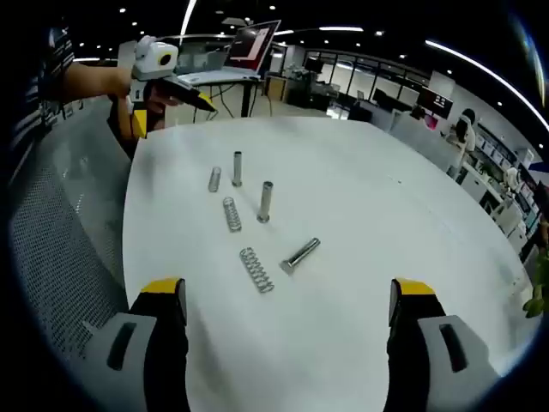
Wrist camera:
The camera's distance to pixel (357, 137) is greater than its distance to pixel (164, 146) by 28 cm.
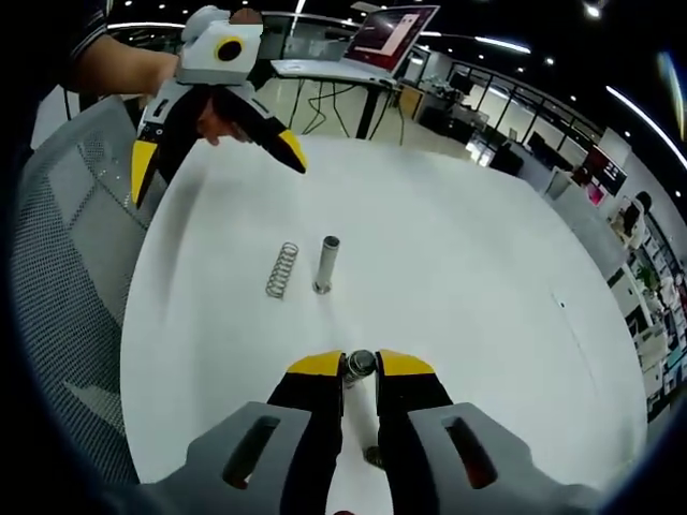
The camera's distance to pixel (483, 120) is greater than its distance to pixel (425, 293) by 340 cm.
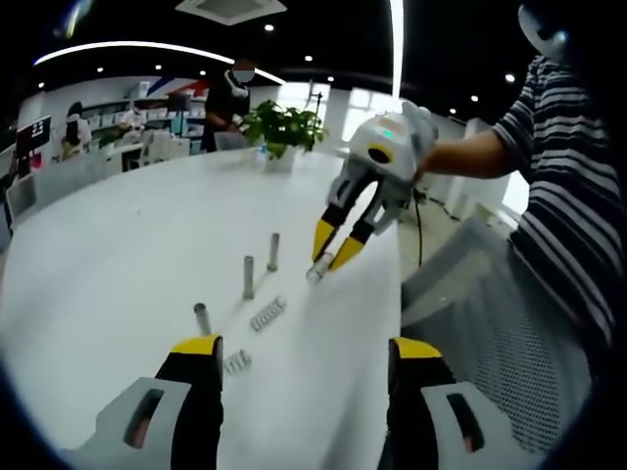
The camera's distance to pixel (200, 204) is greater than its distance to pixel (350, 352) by 27 cm.
